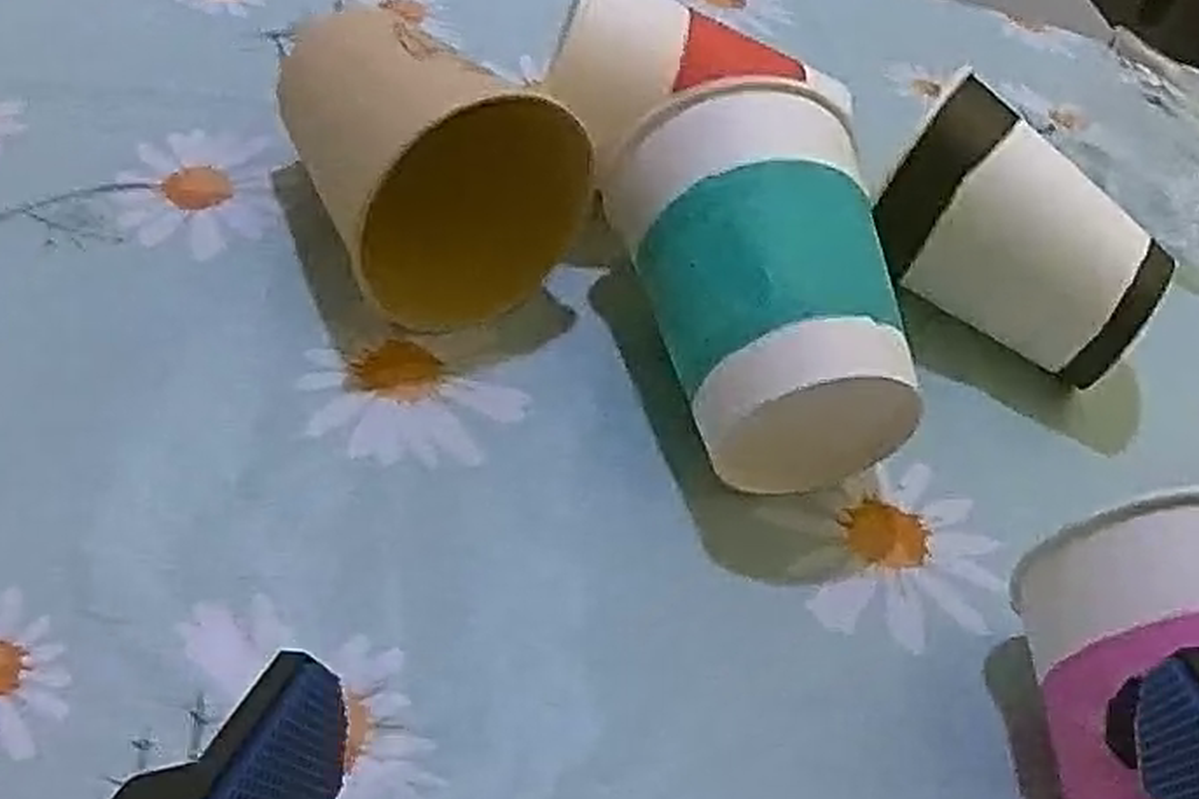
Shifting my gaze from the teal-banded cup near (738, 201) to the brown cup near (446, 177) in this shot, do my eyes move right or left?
left
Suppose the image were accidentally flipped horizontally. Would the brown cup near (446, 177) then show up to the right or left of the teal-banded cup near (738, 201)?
right
